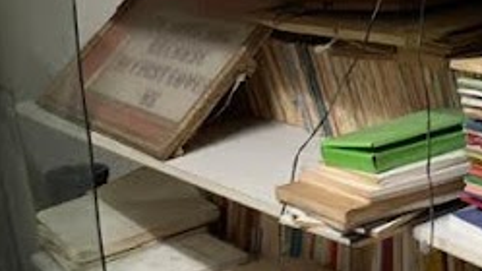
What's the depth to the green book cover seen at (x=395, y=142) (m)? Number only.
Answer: 2.29
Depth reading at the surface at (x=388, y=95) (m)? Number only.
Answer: 2.55
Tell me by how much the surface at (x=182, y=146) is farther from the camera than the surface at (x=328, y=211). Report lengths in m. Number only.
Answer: 0.54
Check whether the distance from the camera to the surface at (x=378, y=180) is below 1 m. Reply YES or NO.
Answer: NO.
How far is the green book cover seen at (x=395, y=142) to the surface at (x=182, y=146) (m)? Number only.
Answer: 0.60
